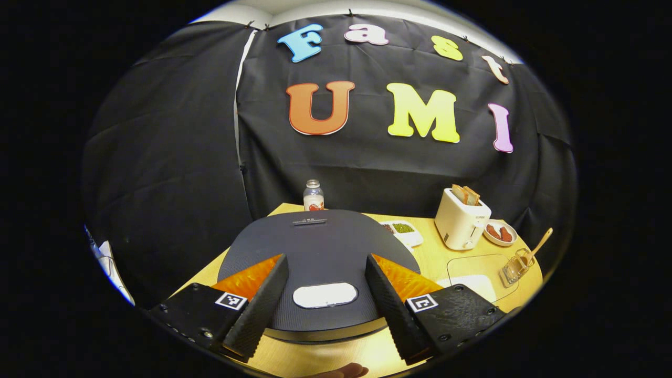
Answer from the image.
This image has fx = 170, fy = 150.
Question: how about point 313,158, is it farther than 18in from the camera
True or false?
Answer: true

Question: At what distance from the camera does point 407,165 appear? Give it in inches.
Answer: 24.7in

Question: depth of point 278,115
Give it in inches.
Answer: 24.8in

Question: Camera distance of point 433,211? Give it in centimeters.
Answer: 66.5cm

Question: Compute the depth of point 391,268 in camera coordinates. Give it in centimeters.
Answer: 11.6cm

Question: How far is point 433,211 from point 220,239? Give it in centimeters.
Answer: 103.7cm

